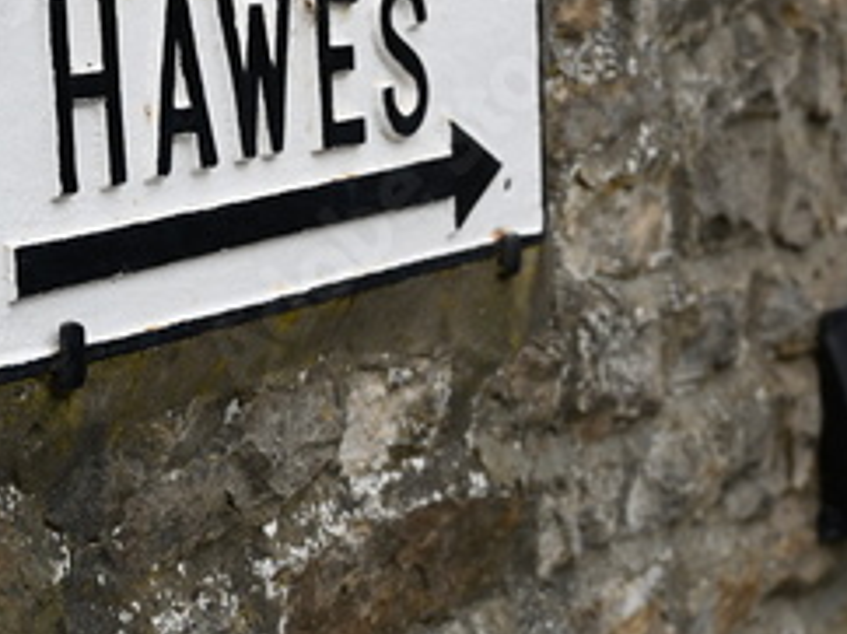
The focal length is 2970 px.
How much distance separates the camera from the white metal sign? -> Roughly 1.9 metres.
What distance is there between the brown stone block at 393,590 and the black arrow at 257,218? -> It comes to 0.3 metres.
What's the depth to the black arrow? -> The camera is 2.0 metres from the black arrow.
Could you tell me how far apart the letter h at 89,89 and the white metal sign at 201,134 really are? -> About 0.1 metres.
